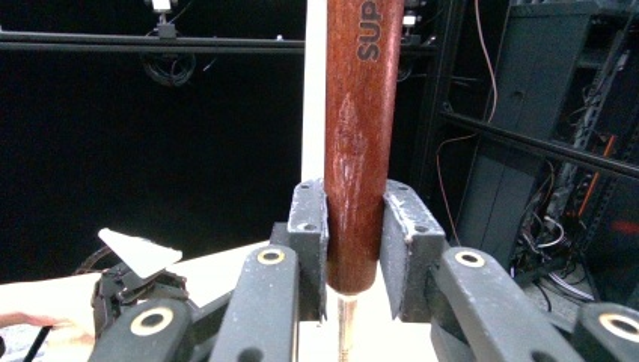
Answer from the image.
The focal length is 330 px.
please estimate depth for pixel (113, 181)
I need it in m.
0.966 m
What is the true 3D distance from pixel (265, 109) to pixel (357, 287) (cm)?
105.4 cm
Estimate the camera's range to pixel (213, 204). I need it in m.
1.136 m
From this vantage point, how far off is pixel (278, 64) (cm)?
107.3 cm
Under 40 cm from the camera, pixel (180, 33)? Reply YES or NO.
NO
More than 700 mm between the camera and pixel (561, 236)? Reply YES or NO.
YES
